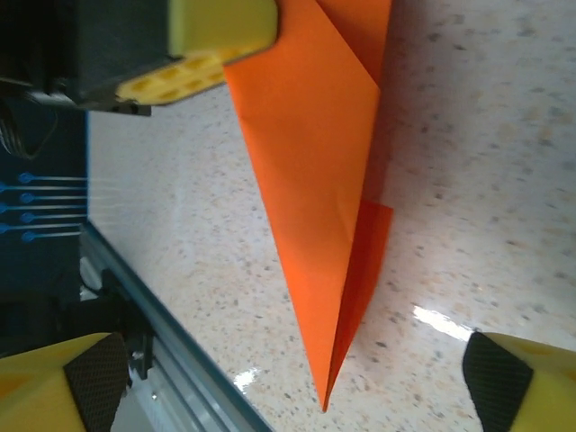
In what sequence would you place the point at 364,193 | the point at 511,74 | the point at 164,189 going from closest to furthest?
the point at 511,74, the point at 364,193, the point at 164,189

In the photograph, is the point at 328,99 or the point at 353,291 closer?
the point at 328,99

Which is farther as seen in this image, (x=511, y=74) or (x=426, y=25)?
(x=426, y=25)

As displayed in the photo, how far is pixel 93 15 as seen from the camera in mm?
109

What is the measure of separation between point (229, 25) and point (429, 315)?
0.427 feet

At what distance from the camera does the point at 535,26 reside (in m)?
0.110

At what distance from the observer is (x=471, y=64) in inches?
4.93

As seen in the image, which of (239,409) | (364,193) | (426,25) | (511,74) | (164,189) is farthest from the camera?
(164,189)

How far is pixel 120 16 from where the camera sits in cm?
10.8

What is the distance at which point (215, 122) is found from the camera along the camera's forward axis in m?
0.266

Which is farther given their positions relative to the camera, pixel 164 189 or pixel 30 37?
pixel 164 189

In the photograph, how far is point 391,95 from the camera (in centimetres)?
15.1

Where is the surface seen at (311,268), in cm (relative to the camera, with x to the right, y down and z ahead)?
(0.9, 1.9, 13.8)

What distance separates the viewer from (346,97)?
119 millimetres

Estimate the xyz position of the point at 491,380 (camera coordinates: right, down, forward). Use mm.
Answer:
(47, 38, 82)

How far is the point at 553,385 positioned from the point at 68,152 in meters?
0.773

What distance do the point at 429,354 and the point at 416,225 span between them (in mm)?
53

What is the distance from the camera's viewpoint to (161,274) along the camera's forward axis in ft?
1.210

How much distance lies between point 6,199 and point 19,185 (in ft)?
0.101

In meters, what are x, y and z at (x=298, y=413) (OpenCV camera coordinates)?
(0.005, 0.116, 0.209)

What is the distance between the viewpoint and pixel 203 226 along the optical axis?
11.38 inches

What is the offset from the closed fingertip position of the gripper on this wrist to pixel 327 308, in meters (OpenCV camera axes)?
(0.014, 0.000, 0.046)

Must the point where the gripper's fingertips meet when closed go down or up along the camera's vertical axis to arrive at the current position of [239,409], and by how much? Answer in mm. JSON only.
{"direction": "down", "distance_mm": 107}

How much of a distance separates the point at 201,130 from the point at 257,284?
0.447 ft

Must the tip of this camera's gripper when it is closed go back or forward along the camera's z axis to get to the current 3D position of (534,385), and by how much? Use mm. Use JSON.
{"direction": "back", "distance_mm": 25}

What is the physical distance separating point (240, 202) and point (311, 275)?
120mm

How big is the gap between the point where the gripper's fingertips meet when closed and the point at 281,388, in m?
0.145
